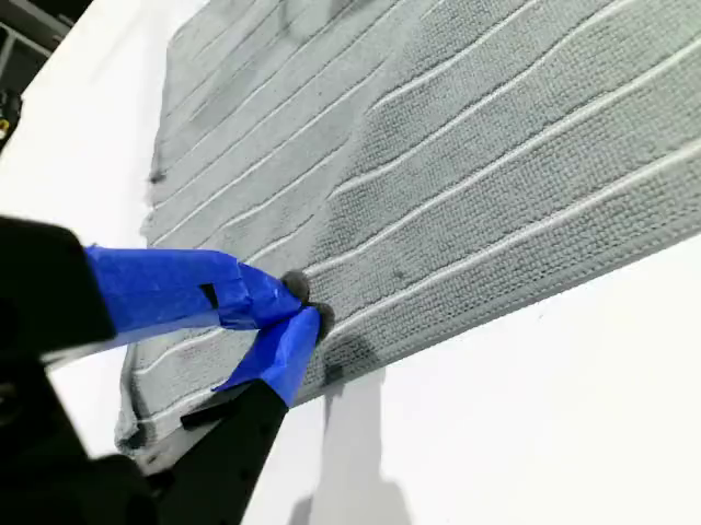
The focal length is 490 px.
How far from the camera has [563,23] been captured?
0.501 ft

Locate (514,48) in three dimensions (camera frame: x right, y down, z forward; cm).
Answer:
(5.2, -7.0, 16.2)

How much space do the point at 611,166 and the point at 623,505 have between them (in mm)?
81

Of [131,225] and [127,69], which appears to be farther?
[127,69]

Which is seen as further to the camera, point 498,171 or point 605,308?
point 498,171

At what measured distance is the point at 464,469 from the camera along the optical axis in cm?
12.7

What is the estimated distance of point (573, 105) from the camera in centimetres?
14.1

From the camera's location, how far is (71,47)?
0.65 m

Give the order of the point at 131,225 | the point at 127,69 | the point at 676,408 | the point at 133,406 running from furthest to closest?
1. the point at 127,69
2. the point at 131,225
3. the point at 133,406
4. the point at 676,408

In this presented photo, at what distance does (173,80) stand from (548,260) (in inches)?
12.25

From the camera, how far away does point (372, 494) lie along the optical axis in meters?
0.14

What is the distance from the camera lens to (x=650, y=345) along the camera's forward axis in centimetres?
11.1

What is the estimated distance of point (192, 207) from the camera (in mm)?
262

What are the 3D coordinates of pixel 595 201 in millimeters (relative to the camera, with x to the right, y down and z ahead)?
(62, -16, 129)

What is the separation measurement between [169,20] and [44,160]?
228 millimetres

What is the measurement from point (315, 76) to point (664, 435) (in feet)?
0.65

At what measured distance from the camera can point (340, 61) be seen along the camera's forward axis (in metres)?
0.22

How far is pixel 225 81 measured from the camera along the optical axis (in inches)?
11.63

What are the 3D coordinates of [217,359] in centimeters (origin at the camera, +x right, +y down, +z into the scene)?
(-5.5, 3.9, 19.9)

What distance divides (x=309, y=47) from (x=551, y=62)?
13.5 centimetres

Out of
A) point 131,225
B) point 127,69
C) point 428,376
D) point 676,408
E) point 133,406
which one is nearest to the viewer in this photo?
point 676,408

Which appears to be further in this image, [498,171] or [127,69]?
[127,69]
